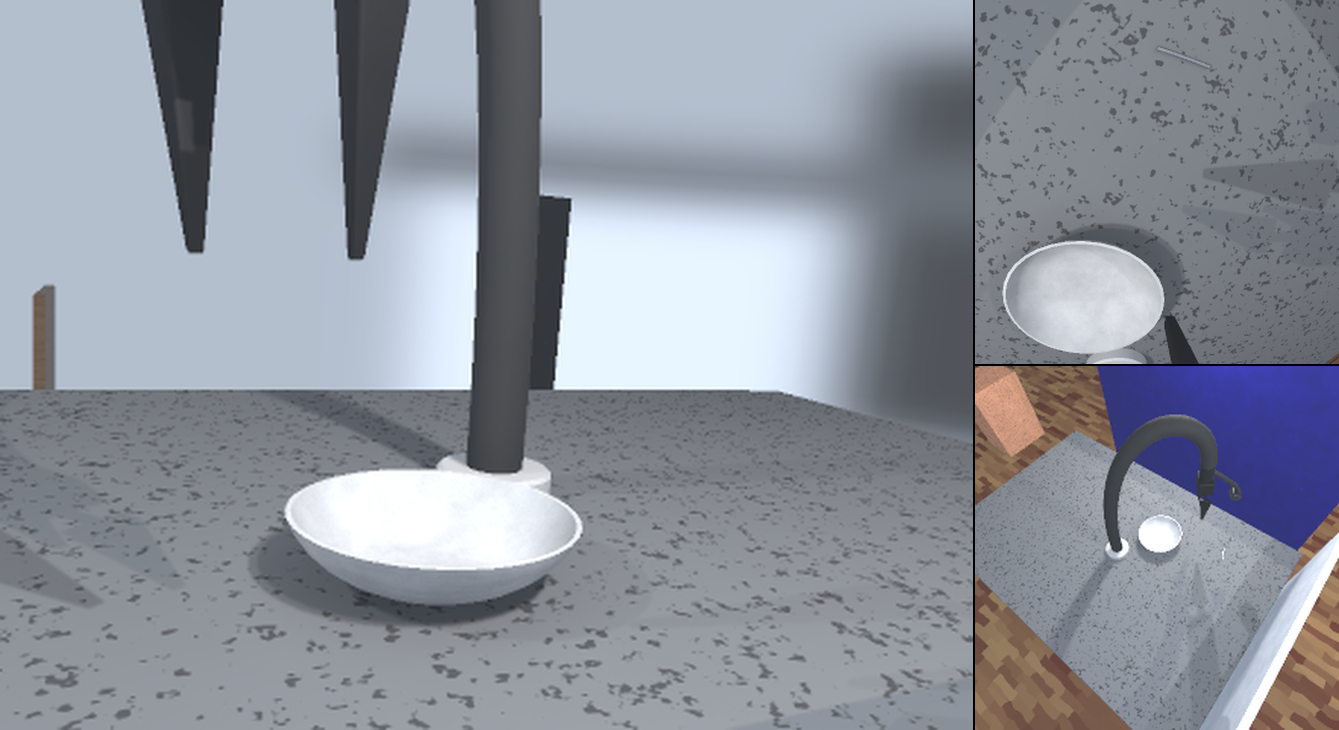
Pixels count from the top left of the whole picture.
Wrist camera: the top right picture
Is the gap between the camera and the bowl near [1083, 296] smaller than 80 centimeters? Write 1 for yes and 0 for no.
1
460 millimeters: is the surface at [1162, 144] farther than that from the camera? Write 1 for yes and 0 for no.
0
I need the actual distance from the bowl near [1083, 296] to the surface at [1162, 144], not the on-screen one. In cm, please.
I'd say 19.1 centimeters.
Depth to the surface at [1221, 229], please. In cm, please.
The depth is 31.7 centimeters.
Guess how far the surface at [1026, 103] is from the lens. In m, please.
Its depth is about 0.234 meters.
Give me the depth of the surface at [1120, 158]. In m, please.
That's 0.268 meters.
